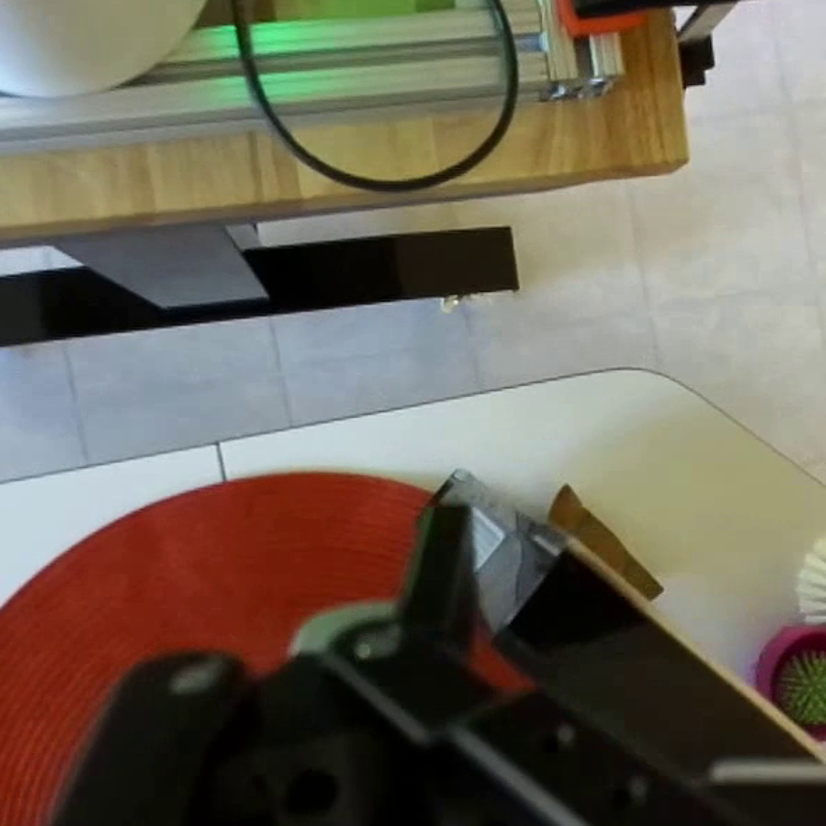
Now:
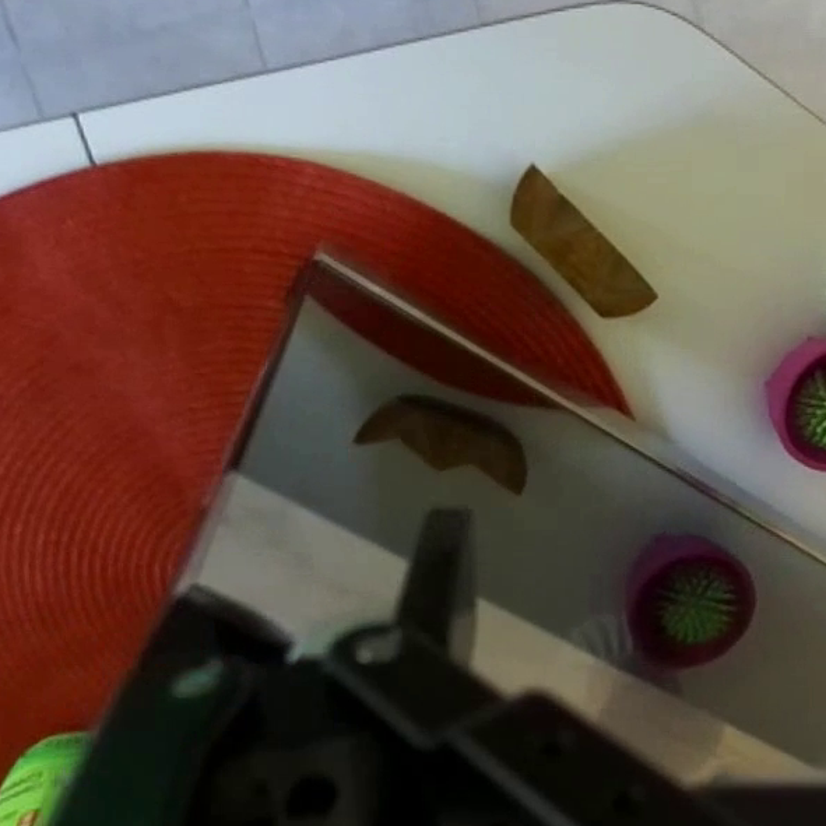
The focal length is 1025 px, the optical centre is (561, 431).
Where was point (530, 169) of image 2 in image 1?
[564, 489]
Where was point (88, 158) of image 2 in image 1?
[222, 475]
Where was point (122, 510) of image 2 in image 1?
hidden
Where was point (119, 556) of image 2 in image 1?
hidden
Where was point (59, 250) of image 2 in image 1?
[187, 548]
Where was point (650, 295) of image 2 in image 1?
[658, 588]
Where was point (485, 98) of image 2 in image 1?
[530, 436]
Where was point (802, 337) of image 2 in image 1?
[780, 627]
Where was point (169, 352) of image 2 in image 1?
[263, 634]
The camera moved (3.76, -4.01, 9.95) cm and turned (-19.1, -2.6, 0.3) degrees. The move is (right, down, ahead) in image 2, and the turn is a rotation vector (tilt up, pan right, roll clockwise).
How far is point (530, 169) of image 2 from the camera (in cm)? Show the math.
Match in image 1: (564, 489)
Lens distortion: small
Without the rotation = (564, 489) rotated by (19.1, 2.6, -0.3) degrees = (611, 139)
Shift in x = 611 - 530 = 81 px
Pixels from centre = 611 - 561 = 50 px
Depth = (focal length * move right - pixels from centre * move ahead) / shift = (1025 * 3.76 - 50 * 9.95) / 81 = (3854 - 497.5) / 81 = 3356.5 / 81 = 41.4 cm
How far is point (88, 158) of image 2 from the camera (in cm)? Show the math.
Match in image 1: (222, 475)
Lens distortion: small
Without the rotation = (222, 475) rotated by (19.1, 2.6, -0.3) degrees = (260, 128)
Shift in x = 260 - 88 = 172 px
Pixels from centre = 260 - 561 = -301 px
Depth = (focal length * move right - pixels from centre * move ahead) / shift = (1025 * 3.76 - (-301) * 9.95) / 172 = (3854 - (-2994.95)) / 172 = 6848.95 / 172 = 39.8 cm
